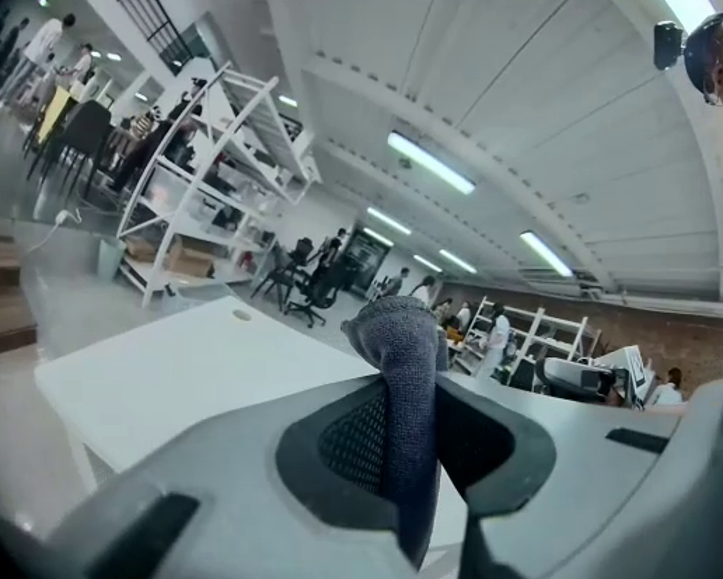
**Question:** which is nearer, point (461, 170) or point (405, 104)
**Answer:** Point (405, 104)

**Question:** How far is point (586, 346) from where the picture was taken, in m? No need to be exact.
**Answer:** Approximately 2.5 m

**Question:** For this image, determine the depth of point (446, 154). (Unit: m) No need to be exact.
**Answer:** Approximately 2.4 m

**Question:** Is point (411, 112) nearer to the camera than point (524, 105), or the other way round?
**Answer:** Point (524, 105)

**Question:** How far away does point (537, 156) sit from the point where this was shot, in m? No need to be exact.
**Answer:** Approximately 1.5 m

